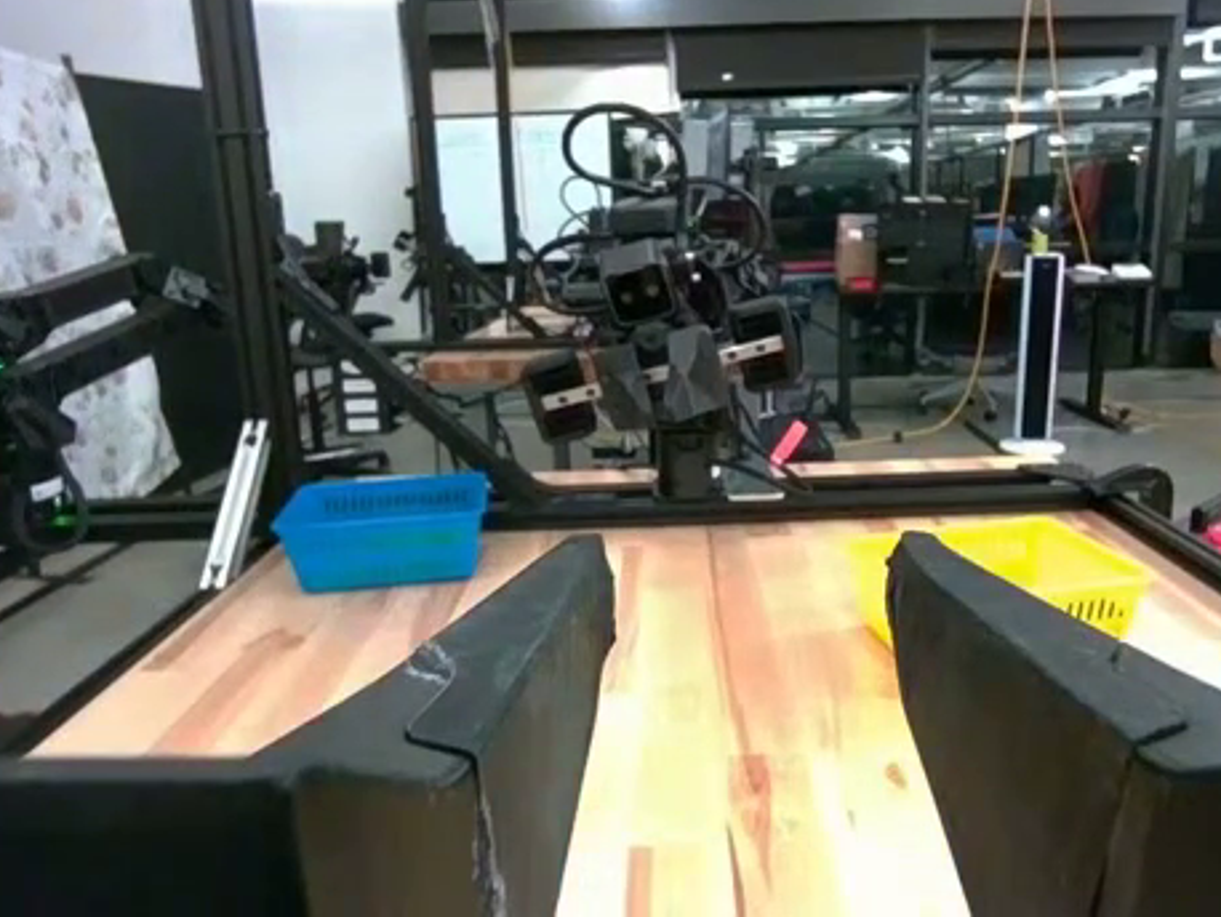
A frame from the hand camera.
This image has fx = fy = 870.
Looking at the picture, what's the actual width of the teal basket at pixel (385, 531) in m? 0.141 metres
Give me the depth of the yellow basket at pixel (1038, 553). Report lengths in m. Estimated at 0.592 metres.
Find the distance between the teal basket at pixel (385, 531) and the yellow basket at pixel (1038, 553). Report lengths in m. Estimated: 0.463 metres.
